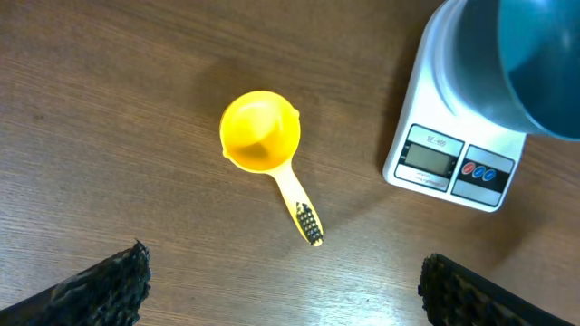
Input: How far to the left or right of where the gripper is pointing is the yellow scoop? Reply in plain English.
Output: Measured left/right from the fingertips, the yellow scoop sits 2.5 centimetres left.
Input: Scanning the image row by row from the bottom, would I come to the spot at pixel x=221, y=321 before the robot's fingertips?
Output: Yes.
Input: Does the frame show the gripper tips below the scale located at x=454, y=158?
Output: Yes.
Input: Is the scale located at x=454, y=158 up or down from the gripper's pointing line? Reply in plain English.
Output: In the gripper's own frame, the vertical direction toward the scale located at x=454, y=158 is down.
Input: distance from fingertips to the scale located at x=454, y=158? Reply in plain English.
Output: The scale is located 26.9 centimetres from the end effector's fingertips.
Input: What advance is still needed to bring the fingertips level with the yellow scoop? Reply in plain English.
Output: Looking down the gripper's axis, the fingertips are behind the yellow scoop by 16.9 centimetres.
